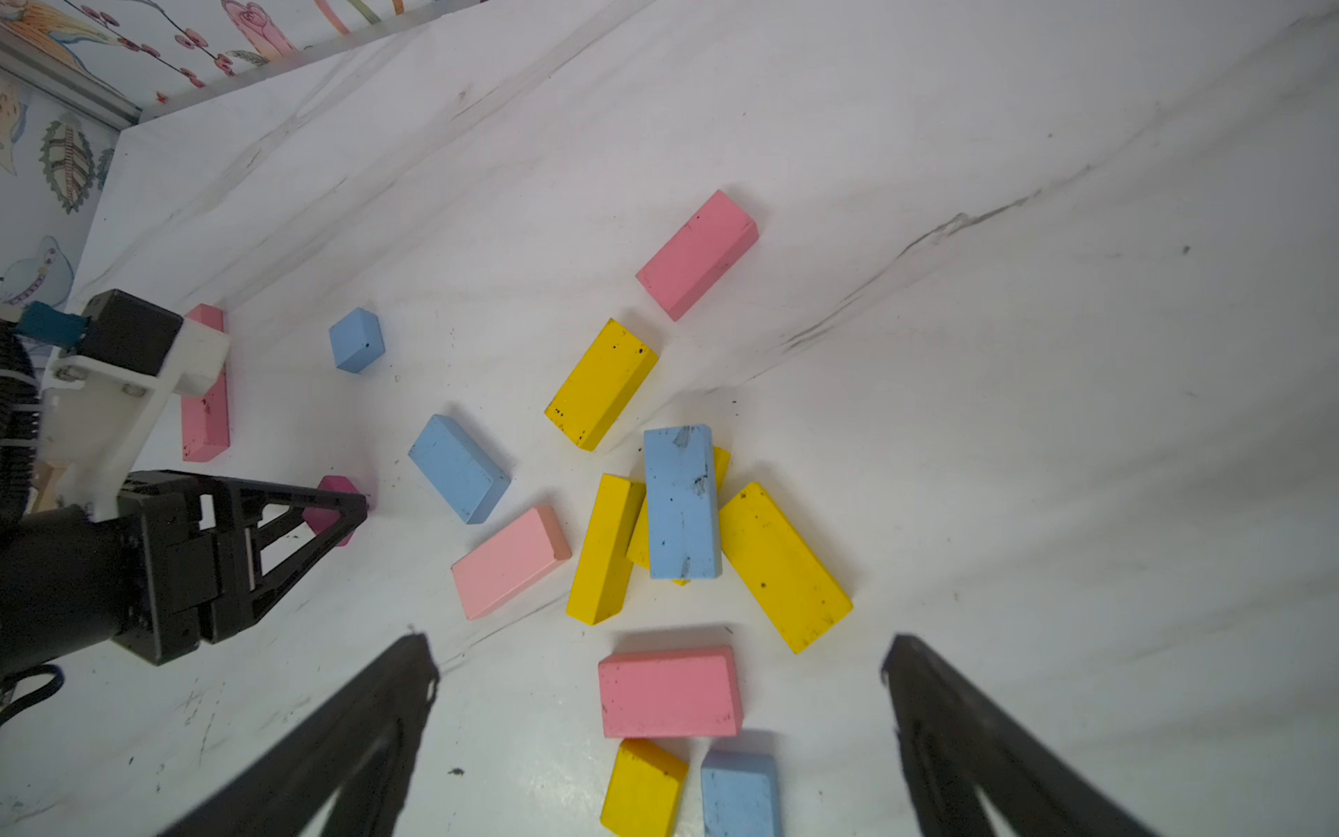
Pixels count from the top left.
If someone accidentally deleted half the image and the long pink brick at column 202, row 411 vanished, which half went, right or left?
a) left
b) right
a
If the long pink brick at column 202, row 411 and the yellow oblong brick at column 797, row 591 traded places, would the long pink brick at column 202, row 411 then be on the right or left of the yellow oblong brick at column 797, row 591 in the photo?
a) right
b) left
a
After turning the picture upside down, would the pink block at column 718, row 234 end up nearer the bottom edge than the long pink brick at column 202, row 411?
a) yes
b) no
a
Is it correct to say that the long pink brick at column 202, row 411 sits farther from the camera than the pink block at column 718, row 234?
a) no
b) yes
b
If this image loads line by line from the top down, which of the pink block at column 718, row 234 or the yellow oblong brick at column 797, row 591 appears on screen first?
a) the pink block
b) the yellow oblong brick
a
